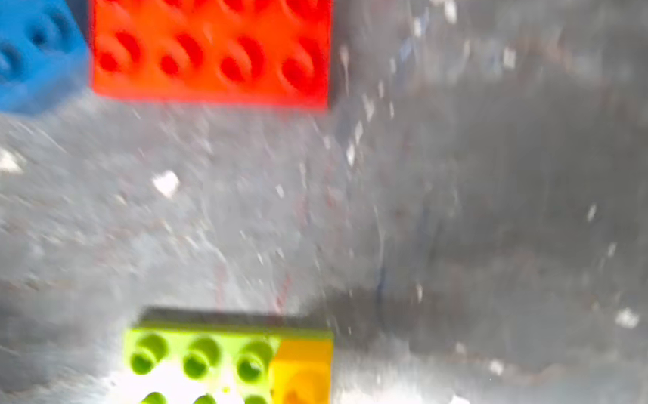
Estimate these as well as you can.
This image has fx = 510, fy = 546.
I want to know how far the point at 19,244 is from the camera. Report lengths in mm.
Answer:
161
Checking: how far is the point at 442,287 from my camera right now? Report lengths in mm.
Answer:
151
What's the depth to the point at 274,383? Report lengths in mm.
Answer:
144
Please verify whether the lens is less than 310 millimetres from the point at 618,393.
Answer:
yes
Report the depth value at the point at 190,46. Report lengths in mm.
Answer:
136
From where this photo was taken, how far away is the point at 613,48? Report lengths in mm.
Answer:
146
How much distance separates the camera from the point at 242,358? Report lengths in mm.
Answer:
147
